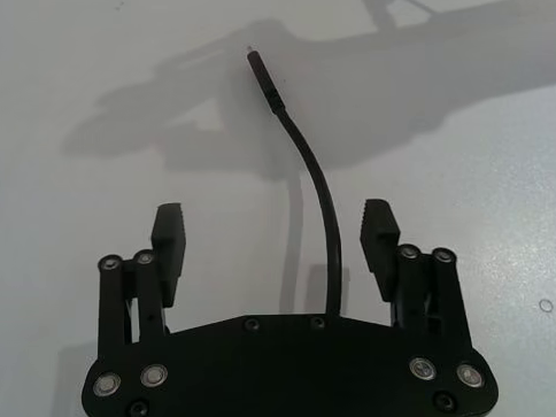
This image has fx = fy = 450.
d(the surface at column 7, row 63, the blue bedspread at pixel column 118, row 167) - Not in frame
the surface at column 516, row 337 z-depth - 8.9 inches
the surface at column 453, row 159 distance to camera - 10.6 inches
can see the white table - True
